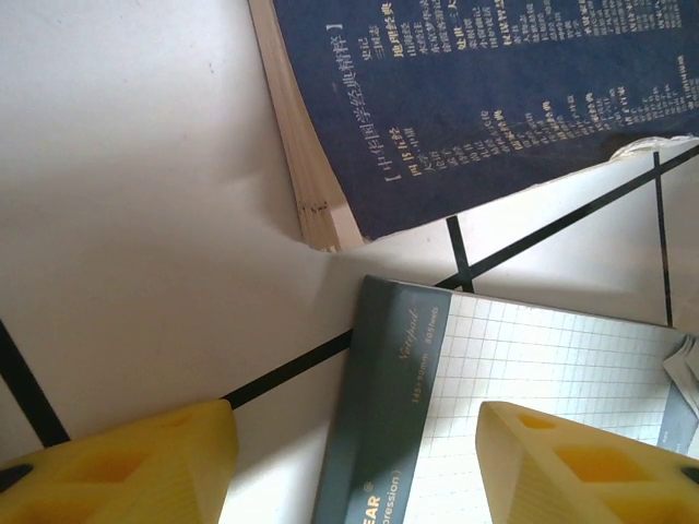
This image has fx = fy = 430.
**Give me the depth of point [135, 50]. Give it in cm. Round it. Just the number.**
8

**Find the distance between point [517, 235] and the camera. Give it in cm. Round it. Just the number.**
13

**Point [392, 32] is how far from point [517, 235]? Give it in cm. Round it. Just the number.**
7

